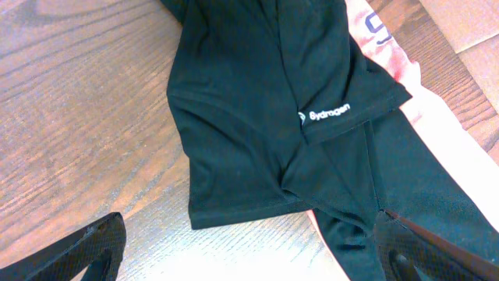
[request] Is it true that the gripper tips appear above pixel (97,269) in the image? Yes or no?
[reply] Yes.
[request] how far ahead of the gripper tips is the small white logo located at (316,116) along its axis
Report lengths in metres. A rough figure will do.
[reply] 0.21 metres.
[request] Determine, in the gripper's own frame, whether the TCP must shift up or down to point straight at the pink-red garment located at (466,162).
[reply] Down.
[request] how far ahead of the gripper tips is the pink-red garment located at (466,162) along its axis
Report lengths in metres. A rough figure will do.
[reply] 0.22 metres.
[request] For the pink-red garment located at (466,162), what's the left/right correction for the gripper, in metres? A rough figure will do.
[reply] Right: 0.29 metres.
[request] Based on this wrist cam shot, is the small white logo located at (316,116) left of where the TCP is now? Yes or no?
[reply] No.
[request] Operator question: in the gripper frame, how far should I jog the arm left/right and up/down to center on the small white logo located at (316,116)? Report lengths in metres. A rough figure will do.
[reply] Right: 0.08 metres and down: 0.03 metres.
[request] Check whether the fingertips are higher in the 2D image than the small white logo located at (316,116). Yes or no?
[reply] No.
